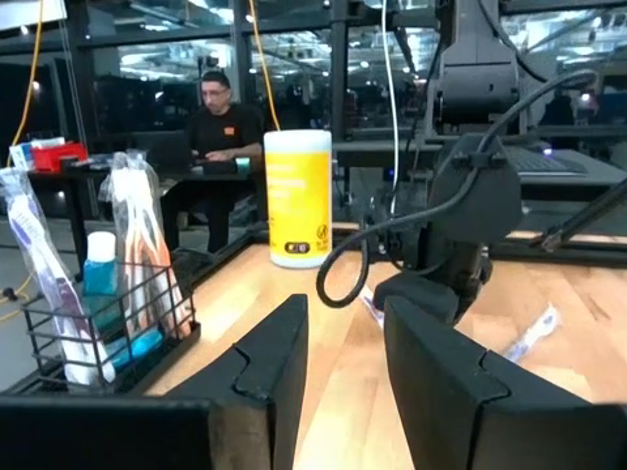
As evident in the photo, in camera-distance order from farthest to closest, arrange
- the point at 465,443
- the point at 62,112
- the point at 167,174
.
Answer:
the point at 62,112, the point at 167,174, the point at 465,443

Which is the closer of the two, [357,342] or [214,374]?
[214,374]

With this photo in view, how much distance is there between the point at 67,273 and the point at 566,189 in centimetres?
109.6

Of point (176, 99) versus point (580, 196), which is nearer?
point (580, 196)

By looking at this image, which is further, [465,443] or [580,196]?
[580,196]

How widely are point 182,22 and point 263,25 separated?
2.236 ft

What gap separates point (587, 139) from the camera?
3352 mm

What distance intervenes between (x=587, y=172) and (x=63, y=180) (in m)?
2.643

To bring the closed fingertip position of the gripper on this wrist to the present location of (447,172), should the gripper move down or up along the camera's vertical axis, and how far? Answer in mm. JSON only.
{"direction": "up", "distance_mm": 65}

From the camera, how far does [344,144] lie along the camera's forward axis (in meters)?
1.200

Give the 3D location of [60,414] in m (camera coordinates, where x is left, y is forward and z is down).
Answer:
(0.021, 0.034, 0.015)

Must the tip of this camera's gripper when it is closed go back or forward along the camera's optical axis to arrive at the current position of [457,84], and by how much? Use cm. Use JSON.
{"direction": "forward", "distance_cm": 23.9}

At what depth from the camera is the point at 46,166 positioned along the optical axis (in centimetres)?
236.8

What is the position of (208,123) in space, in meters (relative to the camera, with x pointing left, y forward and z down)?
(0.670, 2.675, -0.708)

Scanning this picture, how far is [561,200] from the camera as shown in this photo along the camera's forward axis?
1063mm

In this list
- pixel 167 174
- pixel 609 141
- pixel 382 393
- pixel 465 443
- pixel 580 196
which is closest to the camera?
pixel 465 443

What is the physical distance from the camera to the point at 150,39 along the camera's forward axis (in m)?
3.576

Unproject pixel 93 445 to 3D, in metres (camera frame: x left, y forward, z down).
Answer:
(0.019, 0.036, 0.018)

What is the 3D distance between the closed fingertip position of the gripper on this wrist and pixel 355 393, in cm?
30.9

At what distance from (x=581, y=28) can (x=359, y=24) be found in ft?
9.591

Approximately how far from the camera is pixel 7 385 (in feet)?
5.704

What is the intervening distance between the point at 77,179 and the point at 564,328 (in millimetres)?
2700

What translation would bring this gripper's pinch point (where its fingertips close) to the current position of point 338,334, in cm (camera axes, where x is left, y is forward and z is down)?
(-2.1, 38.1, 9.6)

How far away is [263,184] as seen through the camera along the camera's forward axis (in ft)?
7.581

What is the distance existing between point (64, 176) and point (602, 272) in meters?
2.521

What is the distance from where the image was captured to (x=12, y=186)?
33.2cm

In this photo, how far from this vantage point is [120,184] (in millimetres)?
408
